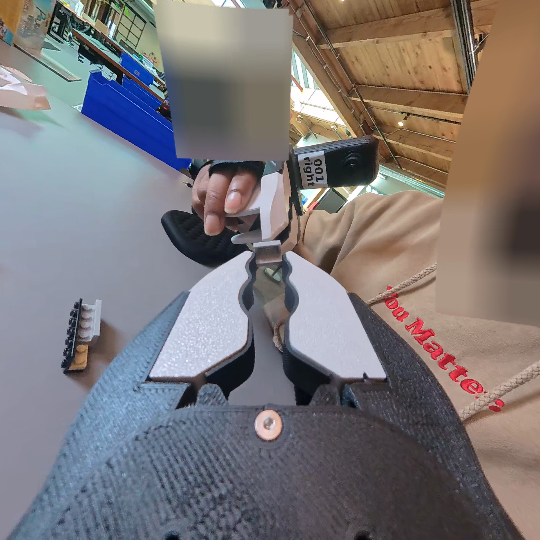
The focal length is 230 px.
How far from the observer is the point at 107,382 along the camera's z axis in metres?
0.062

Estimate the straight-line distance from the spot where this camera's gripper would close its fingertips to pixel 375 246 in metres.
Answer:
0.211

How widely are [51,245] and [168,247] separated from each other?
127mm

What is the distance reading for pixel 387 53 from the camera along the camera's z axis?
3.467 m

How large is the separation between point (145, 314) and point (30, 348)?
3.08 inches

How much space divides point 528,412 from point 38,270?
365 mm

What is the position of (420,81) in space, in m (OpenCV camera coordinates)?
(2.372, -2.969, 3.562)

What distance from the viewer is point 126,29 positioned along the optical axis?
14.723 feet

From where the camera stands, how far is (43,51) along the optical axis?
2.858 feet

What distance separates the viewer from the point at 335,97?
4.766 metres

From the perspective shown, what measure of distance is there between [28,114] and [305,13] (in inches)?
214.60

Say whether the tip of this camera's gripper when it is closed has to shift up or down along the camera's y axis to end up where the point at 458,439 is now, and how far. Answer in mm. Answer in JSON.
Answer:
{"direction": "down", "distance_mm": 47}

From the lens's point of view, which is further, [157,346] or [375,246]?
[375,246]

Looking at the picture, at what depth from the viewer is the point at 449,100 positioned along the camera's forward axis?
3.343m

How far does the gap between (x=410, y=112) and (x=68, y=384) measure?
5593 mm

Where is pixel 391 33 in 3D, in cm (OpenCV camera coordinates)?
(158.8, -310.4, 297.1)

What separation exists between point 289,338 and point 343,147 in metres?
0.214

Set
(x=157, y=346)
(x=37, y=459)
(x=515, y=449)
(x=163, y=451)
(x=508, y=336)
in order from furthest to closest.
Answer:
1. (x=508, y=336)
2. (x=515, y=449)
3. (x=37, y=459)
4. (x=157, y=346)
5. (x=163, y=451)

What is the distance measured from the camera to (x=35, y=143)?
30.2 centimetres

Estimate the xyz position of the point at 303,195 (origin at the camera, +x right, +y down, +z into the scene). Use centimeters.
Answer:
(51.7, -114.8, 348.3)

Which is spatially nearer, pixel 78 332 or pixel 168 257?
pixel 78 332

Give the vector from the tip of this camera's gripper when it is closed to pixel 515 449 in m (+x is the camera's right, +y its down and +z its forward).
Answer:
(0.161, 0.126, 0.004)

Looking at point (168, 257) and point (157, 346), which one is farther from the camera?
point (168, 257)

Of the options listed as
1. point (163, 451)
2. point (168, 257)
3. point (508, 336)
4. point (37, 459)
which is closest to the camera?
point (163, 451)

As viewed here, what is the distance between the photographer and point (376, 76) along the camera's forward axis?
4068mm

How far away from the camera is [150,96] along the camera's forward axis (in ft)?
3.544

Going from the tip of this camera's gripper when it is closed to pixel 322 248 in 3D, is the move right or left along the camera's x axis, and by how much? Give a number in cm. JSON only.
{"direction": "right", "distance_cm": 9.0}
